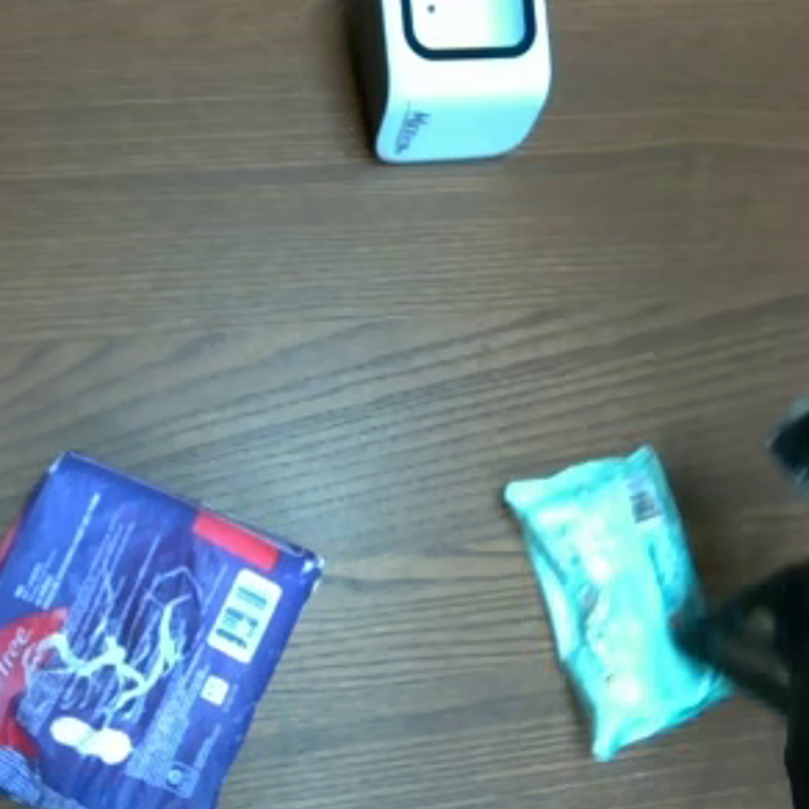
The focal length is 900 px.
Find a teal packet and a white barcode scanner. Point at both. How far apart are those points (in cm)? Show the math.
Teal packet: pixel (597, 513), depth ≈ 44.8 cm
White barcode scanner: pixel (450, 31), depth ≈ 45.0 cm
Difference in the image plane ≈ 25.2 cm
Depth difference = 45.0 − 44.8 = 0.2 cm
Straight-line distance = √(difference in the image plane² + depth difference²) = √(25.2² + 0.2²) = 25.2 cm
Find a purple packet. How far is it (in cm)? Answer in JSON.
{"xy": [117, 638], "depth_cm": 34.3}
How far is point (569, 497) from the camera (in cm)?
45.1
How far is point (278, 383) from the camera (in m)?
0.451
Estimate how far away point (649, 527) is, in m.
0.447
